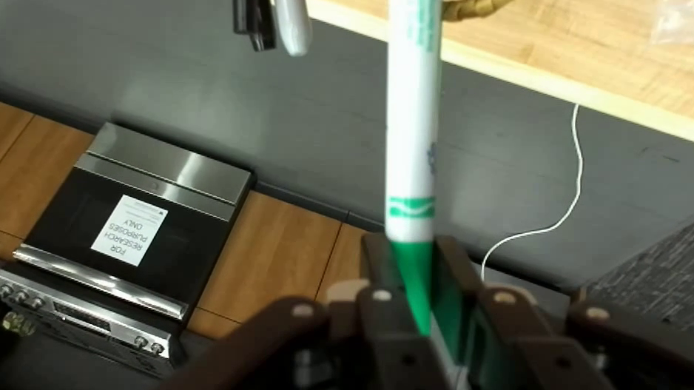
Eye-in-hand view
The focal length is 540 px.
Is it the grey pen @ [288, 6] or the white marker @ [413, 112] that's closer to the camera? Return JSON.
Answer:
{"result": "white marker"}
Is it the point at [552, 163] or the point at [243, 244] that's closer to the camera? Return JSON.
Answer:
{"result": "point at [552, 163]"}
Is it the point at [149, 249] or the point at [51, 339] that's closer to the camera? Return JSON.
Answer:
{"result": "point at [149, 249]"}
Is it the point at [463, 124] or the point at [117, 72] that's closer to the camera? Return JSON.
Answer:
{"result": "point at [463, 124]"}
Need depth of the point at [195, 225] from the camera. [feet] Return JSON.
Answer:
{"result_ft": 7.5}
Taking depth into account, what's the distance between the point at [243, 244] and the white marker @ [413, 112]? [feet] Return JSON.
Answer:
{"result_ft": 7.3}
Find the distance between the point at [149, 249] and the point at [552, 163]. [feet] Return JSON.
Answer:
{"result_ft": 5.2}
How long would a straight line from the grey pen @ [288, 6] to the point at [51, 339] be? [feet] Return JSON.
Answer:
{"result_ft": 9.4}
